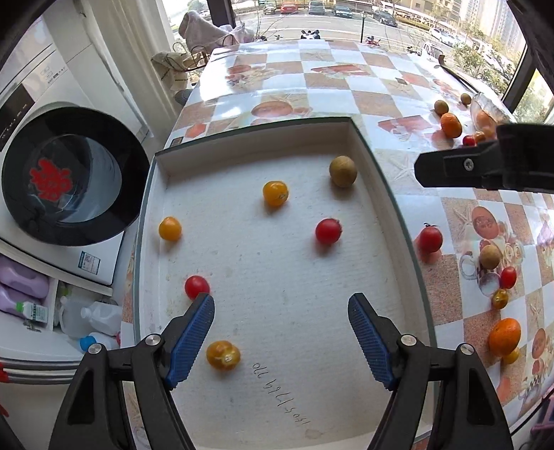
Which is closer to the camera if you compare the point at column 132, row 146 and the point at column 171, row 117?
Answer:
the point at column 132, row 146
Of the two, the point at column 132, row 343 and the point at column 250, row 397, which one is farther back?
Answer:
the point at column 132, row 343
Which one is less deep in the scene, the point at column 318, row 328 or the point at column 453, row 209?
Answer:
the point at column 318, row 328
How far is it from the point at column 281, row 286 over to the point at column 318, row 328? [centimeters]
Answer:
4.2cm
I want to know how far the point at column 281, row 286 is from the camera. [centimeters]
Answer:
16.1cm
